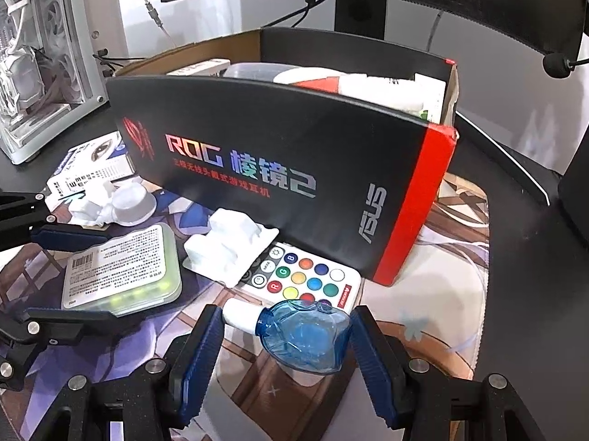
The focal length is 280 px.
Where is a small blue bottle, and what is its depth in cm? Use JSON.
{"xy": [305, 335], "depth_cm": 10.8}
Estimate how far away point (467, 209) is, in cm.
21.8
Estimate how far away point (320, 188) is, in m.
0.136
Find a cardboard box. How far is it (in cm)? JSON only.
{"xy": [346, 173], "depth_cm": 12.2}
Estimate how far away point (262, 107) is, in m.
0.119
